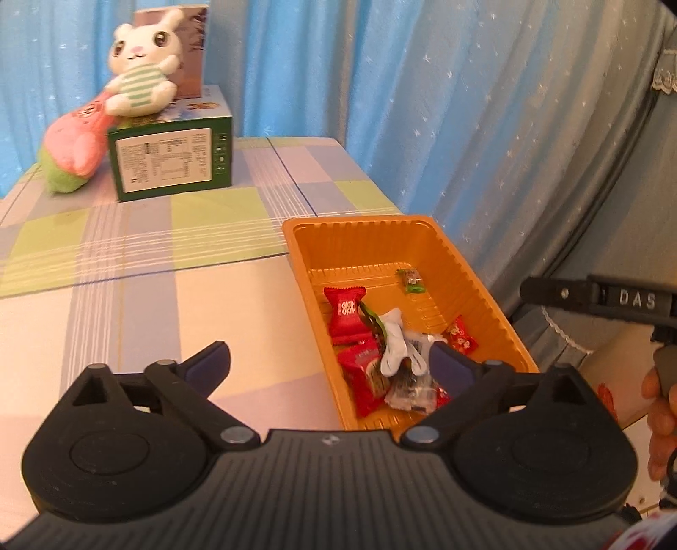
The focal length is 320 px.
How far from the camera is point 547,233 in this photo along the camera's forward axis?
1.08m

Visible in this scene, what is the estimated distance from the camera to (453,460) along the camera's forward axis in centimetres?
5.1

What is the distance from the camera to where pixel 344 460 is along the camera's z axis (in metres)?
0.05

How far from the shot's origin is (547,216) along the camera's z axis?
1019 millimetres

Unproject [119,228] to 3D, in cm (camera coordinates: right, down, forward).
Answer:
(-31.6, -5.9, 39.5)

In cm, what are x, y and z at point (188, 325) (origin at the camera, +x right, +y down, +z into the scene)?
(-15.5, 6.3, 32.0)

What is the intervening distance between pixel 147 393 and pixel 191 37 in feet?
1.92

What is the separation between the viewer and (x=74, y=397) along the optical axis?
0.204ft

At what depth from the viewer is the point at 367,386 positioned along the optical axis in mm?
276

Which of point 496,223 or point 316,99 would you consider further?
point 496,223

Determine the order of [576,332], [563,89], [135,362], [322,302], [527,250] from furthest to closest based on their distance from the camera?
[527,250], [576,332], [563,89], [322,302], [135,362]

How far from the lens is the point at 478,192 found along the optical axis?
39.12 inches

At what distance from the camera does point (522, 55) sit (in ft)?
2.03

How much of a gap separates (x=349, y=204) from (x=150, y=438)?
51.6cm

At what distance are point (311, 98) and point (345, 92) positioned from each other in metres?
0.11

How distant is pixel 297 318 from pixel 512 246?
98.6 cm

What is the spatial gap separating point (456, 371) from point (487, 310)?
0.861 ft

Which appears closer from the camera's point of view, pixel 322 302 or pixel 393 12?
pixel 322 302

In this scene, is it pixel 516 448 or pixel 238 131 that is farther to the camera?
pixel 238 131

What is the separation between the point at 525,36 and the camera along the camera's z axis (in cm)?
57.1

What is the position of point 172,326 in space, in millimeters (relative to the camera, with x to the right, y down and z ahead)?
(-173, 64, 313)

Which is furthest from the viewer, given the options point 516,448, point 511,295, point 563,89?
point 511,295

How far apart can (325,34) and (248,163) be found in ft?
1.23
